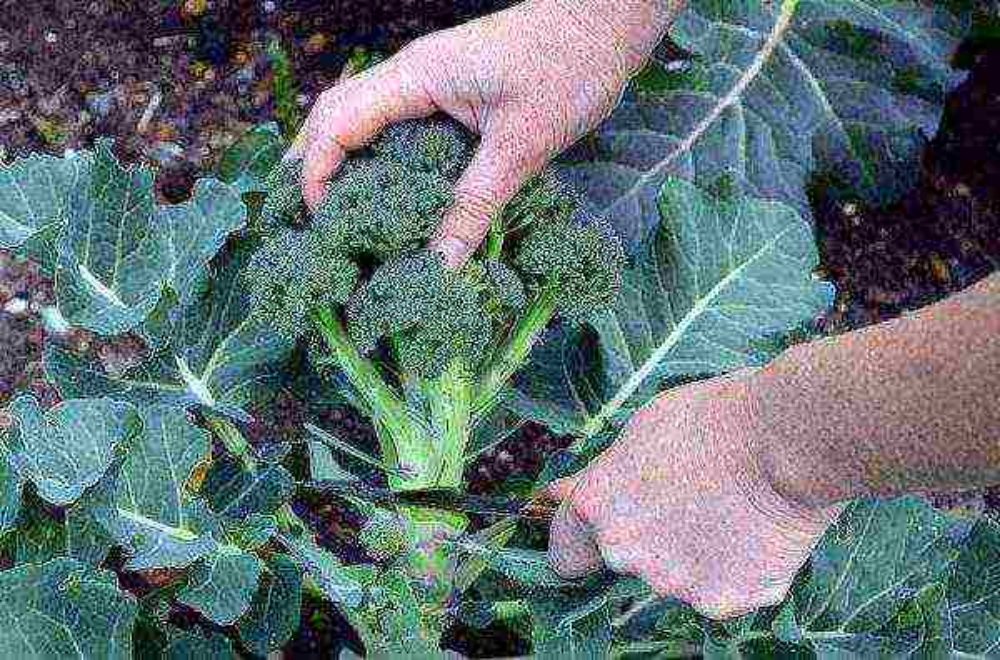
> How far is the broccoli floret located at [420, 314] to the broccoli leaf located at [690, 305]?
approx. 16.7 cm
> Estimate the camera's range to the large green leaf located at [190, 352].
approx. 88.8 cm
> Checking: how far is the green broccoli crown located at [417, 275] from my camera right now?
approx. 79.8 cm
> Compute the depth of the broccoli floret located at [420, 314] in camera coordinates.
approx. 79.5 cm
> camera to pixel [765, 524] distance pls
approx. 69.5 cm
